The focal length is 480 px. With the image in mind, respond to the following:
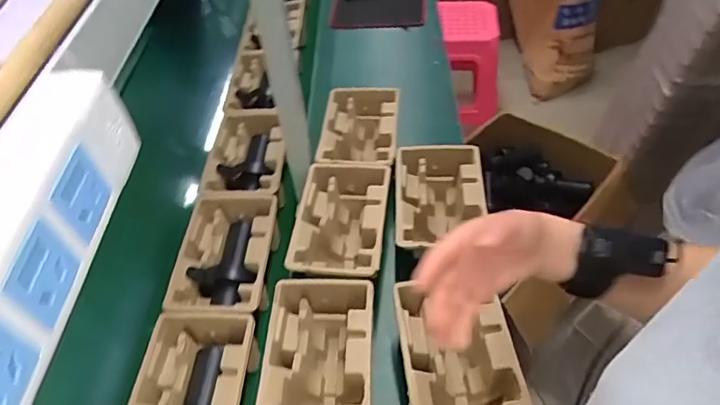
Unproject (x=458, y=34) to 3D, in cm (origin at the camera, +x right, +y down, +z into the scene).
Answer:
(34.0, -58.4, 170.7)

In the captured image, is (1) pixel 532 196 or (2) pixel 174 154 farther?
(2) pixel 174 154

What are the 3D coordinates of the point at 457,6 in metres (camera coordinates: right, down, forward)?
(0.347, -0.700, 1.756)

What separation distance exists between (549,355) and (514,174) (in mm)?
541

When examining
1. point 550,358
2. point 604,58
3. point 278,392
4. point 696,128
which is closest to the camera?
point 278,392

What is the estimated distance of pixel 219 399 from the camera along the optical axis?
0.61 metres

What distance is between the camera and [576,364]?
131.7 cm

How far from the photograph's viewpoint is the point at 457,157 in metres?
0.87

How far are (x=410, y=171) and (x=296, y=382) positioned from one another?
1.350ft

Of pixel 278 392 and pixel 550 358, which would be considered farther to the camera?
pixel 550 358

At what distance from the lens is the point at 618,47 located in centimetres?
207.3

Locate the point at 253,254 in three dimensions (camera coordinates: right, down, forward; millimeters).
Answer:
(-169, 83, 753)

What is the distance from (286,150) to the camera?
0.86 metres

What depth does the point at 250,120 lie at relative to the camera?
3.138 ft

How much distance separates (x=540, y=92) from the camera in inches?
82.21

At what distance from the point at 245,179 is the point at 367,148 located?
10.82 inches

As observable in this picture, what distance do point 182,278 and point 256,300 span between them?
0.13 meters

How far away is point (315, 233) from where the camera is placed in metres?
0.78

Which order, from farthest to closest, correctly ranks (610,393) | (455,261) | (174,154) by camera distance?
1. (174,154)
2. (455,261)
3. (610,393)

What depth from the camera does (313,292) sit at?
0.72 m

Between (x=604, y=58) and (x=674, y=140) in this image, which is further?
(x=604, y=58)

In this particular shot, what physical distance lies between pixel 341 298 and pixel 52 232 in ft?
1.84

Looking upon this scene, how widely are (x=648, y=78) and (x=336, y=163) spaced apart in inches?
39.48
